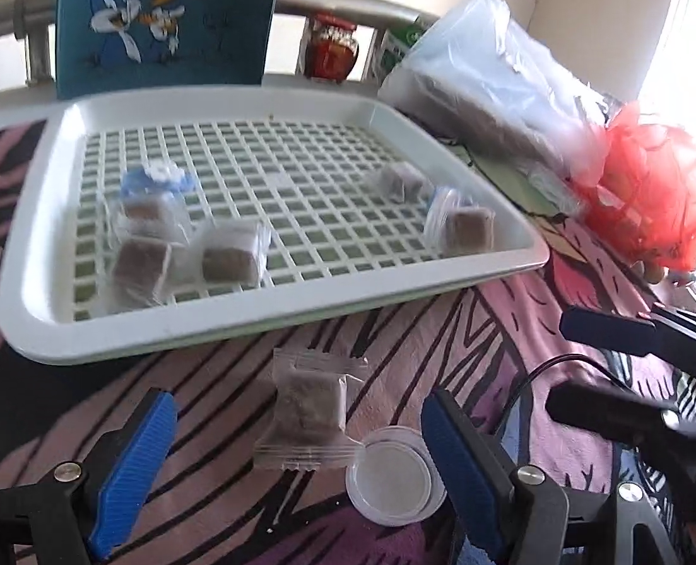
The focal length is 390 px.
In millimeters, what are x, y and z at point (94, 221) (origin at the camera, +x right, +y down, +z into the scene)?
(-136, -34, 177)

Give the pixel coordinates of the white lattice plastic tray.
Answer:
(55, 322)

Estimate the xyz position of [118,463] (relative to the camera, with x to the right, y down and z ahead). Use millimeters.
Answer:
(-49, 40, 67)

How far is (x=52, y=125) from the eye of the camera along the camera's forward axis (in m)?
0.196

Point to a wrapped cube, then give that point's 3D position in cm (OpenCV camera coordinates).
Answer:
[310, 410], at (-1.3, 4.8, 13.8)

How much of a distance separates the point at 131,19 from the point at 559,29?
8.053 feet

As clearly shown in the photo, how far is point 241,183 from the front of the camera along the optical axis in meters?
0.238

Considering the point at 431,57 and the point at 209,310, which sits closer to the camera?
the point at 209,310

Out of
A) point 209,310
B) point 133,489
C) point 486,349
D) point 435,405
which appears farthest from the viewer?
point 486,349

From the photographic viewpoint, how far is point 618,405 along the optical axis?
105mm

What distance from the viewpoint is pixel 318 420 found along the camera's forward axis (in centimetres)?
13.7

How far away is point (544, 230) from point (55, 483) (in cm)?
39.9

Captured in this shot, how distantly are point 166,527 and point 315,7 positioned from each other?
624 millimetres

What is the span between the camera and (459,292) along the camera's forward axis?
24.0 centimetres

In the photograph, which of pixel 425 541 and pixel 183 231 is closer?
pixel 425 541

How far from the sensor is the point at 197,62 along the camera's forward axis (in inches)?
14.87

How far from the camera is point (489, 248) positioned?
0.770ft

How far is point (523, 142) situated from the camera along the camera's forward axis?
0.421 meters

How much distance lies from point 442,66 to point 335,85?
6.34 inches
